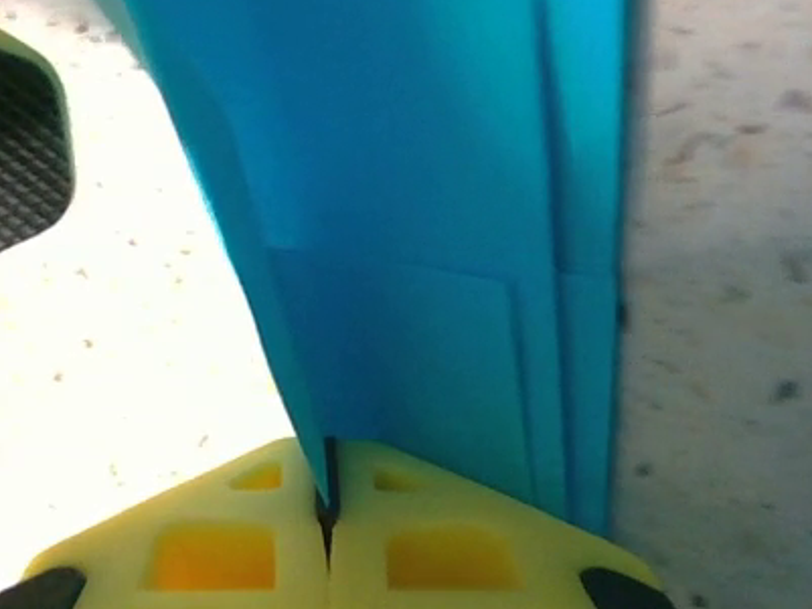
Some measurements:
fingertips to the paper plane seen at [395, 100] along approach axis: 1.5 cm.
